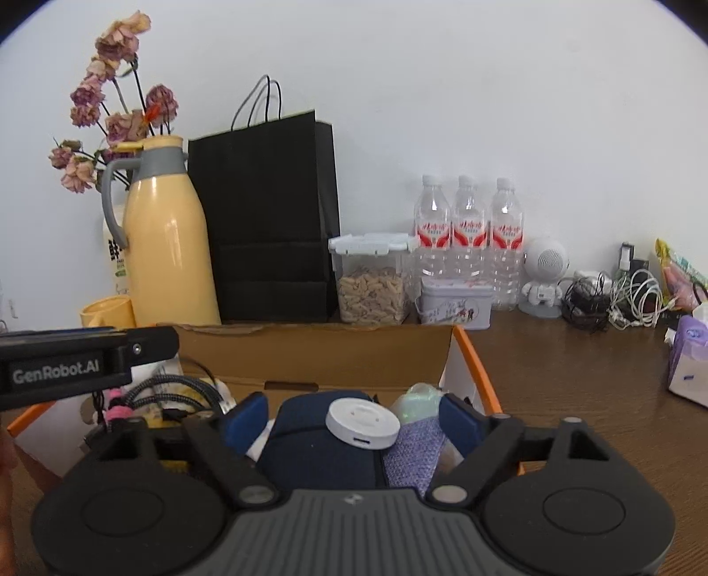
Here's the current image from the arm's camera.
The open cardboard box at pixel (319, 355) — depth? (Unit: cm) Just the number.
32.1
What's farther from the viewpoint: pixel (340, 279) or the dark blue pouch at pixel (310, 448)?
pixel (340, 279)
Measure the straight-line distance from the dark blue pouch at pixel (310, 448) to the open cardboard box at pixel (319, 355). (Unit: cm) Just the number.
16.2
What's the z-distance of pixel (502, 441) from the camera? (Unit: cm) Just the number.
7.8
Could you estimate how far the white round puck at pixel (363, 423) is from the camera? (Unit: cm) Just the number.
17.0
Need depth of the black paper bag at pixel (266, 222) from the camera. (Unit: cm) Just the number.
49.0
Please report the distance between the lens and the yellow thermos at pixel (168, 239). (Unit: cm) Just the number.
39.1
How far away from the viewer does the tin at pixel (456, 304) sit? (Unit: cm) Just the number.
45.8
